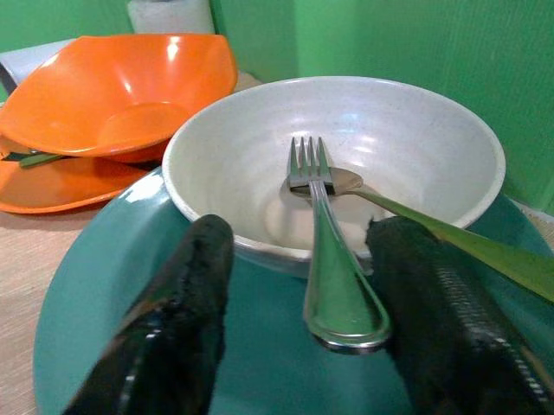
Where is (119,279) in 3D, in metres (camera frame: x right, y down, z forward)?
(-0.079, 0.038, 0.175)

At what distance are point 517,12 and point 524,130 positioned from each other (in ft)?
0.185

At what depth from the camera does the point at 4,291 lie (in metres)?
0.193

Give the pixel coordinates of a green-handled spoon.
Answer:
(451, 229)

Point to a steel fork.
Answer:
[317, 225]

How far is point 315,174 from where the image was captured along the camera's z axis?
0.678 feet

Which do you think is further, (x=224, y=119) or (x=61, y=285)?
(x=224, y=119)

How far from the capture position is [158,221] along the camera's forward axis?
0.202 m

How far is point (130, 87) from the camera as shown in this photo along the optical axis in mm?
328

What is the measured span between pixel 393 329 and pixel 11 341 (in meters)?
0.184

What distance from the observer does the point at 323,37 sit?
11.24 inches

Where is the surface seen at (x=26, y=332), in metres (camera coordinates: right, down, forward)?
(-0.123, 0.063, 0.171)

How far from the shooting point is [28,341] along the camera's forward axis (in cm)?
16.7

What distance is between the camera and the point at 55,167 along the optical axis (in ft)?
0.961

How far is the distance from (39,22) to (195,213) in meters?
0.464

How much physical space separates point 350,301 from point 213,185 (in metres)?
0.118

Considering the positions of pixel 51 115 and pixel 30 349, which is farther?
pixel 51 115

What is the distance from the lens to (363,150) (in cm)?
20.5

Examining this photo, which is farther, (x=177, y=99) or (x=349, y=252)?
(x=177, y=99)
